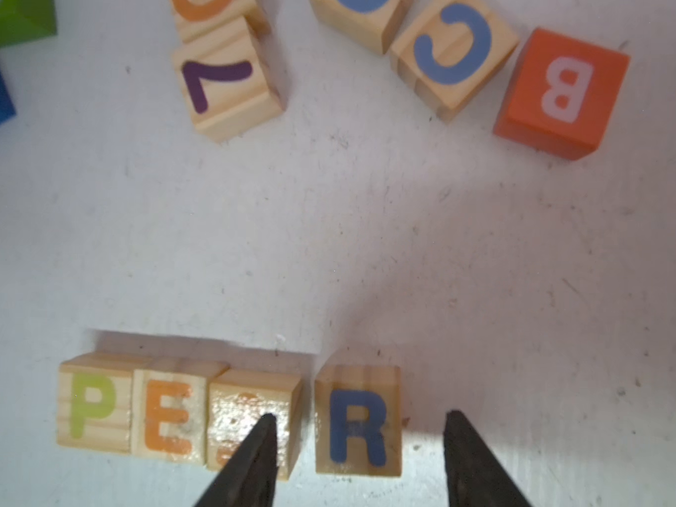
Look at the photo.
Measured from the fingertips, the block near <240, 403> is 0.050 metres away.
